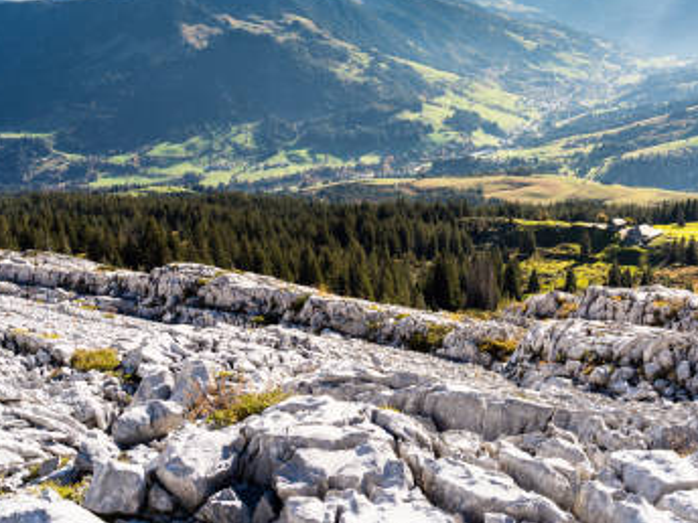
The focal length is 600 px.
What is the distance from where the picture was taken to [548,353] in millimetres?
37673

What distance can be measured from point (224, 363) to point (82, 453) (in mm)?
11301

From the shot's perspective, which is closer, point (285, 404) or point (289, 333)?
point (285, 404)

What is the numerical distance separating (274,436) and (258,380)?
10093mm

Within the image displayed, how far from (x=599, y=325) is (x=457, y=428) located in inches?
880

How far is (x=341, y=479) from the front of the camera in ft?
53.0

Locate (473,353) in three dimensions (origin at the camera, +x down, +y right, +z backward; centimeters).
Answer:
(681, 929, -4305)

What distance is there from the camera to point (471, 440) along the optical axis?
19794mm

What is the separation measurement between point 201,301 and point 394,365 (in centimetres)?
2897

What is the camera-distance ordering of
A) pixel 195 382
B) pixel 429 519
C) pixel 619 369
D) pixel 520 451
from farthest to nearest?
1. pixel 619 369
2. pixel 195 382
3. pixel 520 451
4. pixel 429 519

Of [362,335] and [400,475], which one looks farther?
[362,335]

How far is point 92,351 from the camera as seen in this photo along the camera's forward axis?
33.2 metres

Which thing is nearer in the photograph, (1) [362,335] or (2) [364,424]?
(2) [364,424]

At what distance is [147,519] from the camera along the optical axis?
16.4m

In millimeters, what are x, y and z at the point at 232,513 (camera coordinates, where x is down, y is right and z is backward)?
(6348, -2781, -15942)

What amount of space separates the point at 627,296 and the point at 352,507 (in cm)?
4313

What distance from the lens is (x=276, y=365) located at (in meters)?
32.5

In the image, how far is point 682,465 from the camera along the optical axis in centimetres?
1601

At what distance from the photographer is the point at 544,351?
38.3 meters

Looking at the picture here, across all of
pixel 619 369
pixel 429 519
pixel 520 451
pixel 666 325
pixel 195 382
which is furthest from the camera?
pixel 666 325

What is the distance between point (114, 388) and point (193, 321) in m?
29.7

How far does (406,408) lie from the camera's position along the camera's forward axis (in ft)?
79.1

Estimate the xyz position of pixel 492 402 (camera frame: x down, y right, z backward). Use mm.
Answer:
(5527, 5655, -22873)
